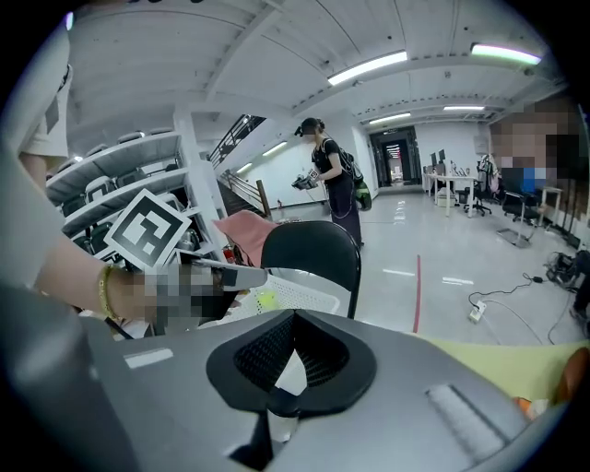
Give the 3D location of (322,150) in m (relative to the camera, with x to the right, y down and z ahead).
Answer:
(0.251, -0.857, 1.186)

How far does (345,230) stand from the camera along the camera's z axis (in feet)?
1.30

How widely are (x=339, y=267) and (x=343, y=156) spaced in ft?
4.13

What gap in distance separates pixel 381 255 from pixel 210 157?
7872 mm

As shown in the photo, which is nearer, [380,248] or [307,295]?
[307,295]

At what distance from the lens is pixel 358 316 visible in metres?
0.89

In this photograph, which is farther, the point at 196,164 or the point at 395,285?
the point at 196,164

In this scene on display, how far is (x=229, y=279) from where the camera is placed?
0.15m

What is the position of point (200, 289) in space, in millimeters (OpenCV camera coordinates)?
(-96, 49, 121)

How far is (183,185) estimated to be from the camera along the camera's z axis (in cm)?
147.4

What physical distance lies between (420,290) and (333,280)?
1041 mm

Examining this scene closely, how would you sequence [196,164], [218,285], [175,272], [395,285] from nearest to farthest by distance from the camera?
1. [175,272]
2. [218,285]
3. [395,285]
4. [196,164]

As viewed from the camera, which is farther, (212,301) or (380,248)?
(380,248)

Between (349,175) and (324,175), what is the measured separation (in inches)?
10.29

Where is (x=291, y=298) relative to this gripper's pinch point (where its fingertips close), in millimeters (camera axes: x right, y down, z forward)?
(-8, 157, 379)

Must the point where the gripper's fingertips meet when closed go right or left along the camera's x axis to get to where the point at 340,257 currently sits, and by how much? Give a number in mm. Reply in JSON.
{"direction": "right", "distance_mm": 138}

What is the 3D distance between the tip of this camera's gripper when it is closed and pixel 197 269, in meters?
0.10

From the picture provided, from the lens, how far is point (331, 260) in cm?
41.7

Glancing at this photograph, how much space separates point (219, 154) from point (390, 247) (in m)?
7.07

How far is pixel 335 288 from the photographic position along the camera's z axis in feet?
4.08

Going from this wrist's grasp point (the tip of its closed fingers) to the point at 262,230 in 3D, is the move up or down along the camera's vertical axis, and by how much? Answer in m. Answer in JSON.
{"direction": "up", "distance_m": 0.128}

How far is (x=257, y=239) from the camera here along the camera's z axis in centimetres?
112.3

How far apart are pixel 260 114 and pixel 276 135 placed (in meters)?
2.04

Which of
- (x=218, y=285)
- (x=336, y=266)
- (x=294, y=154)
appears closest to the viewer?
(x=218, y=285)

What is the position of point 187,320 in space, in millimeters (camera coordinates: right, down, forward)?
(-110, 81, 109)

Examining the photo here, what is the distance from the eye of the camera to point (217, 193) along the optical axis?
11.261 feet

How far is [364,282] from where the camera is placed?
1.19m
